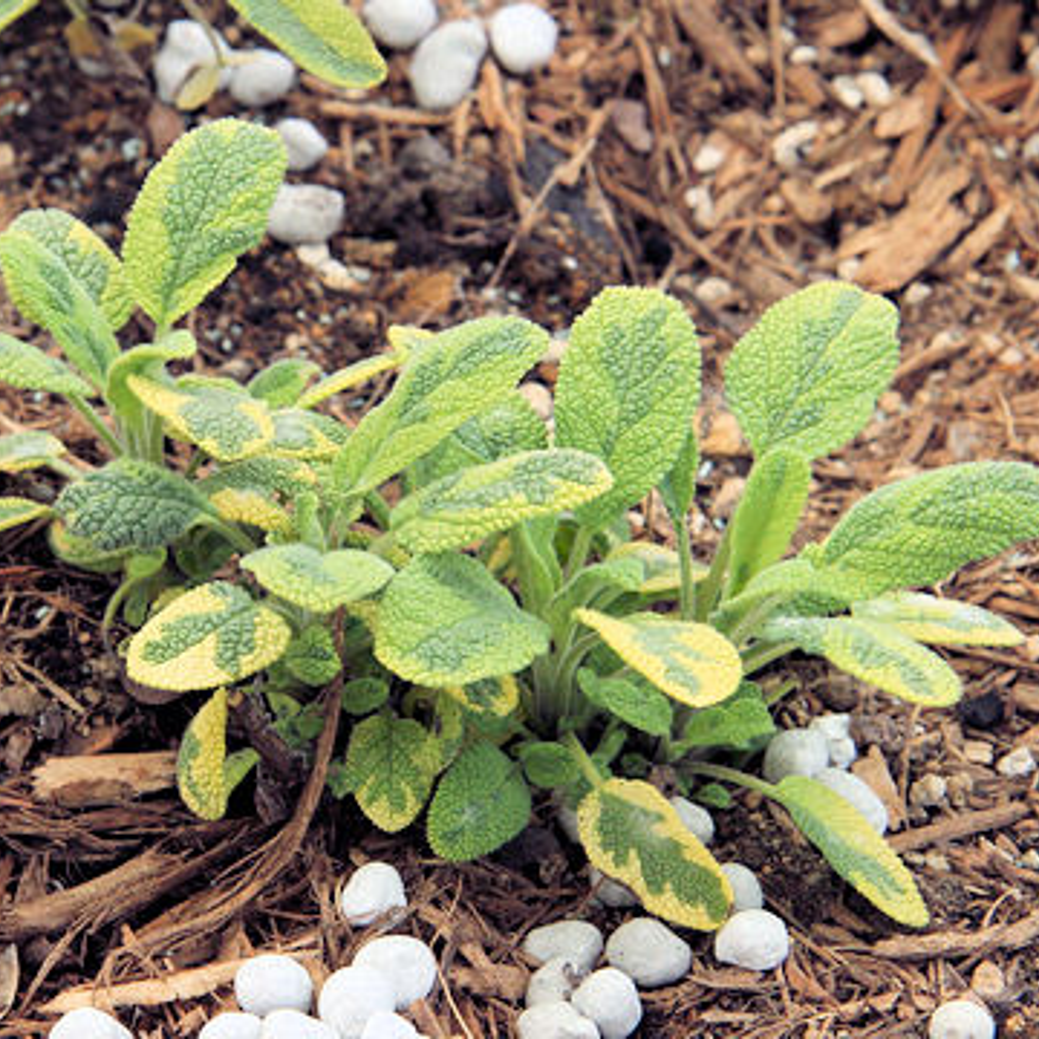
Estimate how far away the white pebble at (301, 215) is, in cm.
86.6
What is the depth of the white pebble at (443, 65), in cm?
89.6
